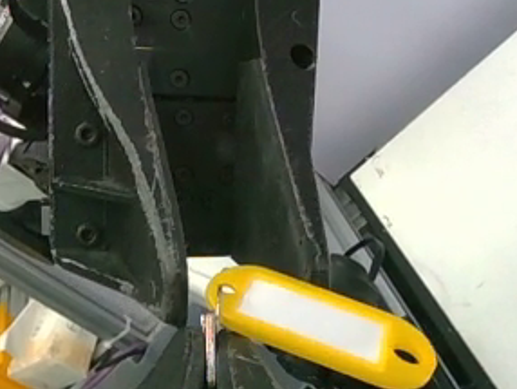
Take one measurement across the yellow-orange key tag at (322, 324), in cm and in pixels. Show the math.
Physical size ≈ 1.5 cm
Edge pixels: (309, 360), (334, 293)
Size in pixels = sqrt((334 - 309)^2 + (360 - 293)^2) = 72 px
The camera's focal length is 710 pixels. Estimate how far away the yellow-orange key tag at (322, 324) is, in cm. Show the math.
Distance from the camera = focal length * physical size / size in pixels = 710 * 1.5 / 72 = 14.8 cm
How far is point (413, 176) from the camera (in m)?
0.701
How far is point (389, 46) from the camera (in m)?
0.737
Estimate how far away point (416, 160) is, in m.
0.709
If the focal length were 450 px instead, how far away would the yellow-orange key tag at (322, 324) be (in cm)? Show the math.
Distance from the camera = focal length * physical size / size in pixels = 450 * 1.5 / 72 = 9.4 cm
